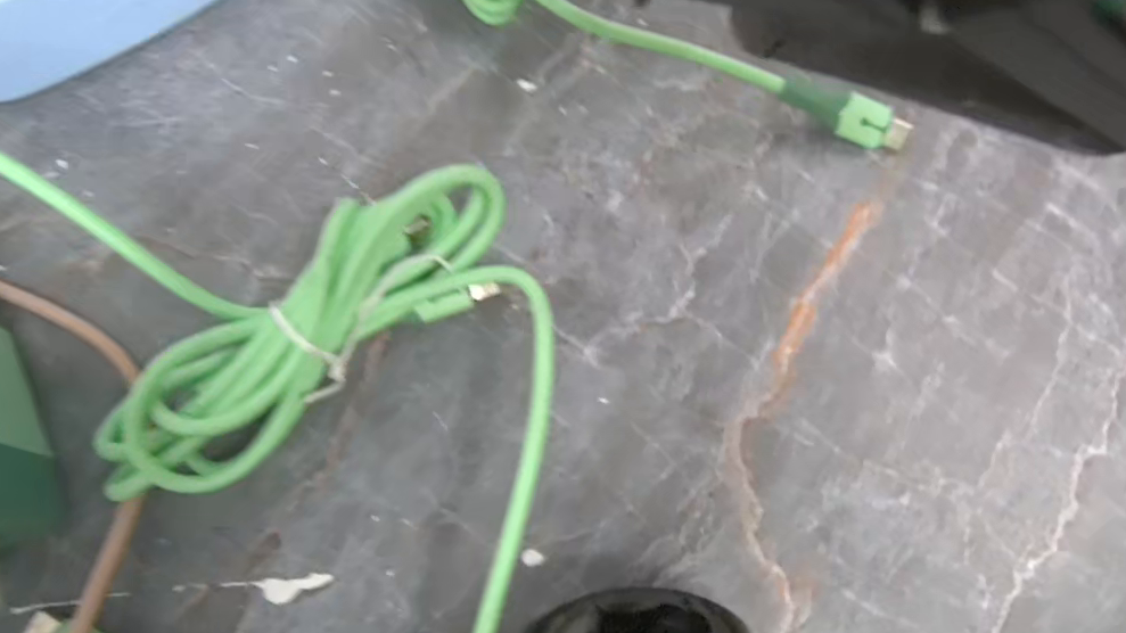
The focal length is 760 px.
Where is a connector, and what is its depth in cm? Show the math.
Pixel: (851, 115)
Opposite edges: (783, 86), (905, 139)
Apparent size = √((905 - 783)² + (139 - 86)²) = 133 px
Real size ≈ 3.8 cm
Distance from the camera = focal length × real size / apparent size = 760 × 3.8 / 133 = 21.7 cm
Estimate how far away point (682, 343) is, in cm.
19.9
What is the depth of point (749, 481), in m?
0.194
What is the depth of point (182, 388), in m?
0.162
